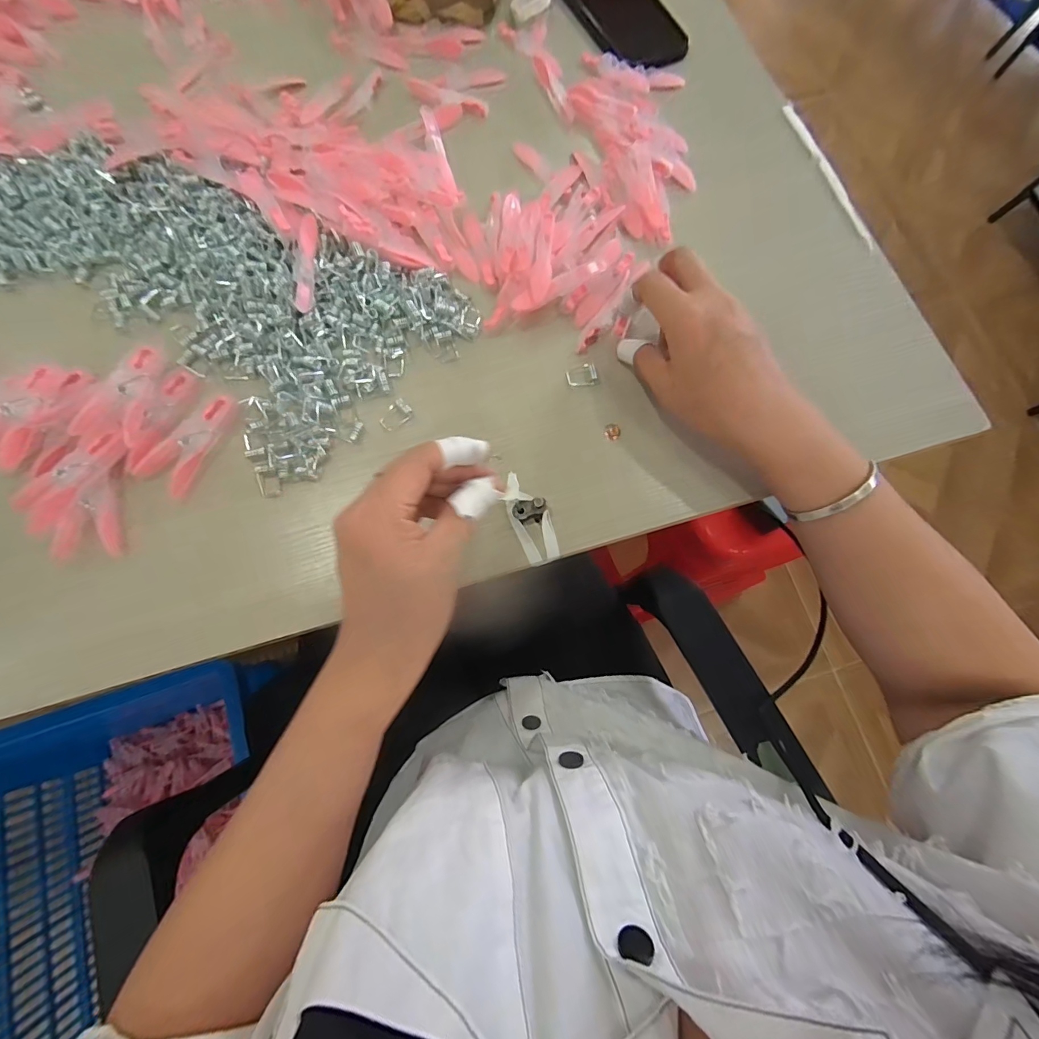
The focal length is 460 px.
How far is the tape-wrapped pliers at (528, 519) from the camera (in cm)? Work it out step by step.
Edge pixels: (512, 472), (547, 563)
Actual size across the view ≈ 6.5 cm
Size in pixels = √((547 − 512)² + (563 − 472)²) = 97 px
Distance = focal length × actual size ÷ size in pixels = 460 × 6.5 ÷ 97 = 30.8 cm
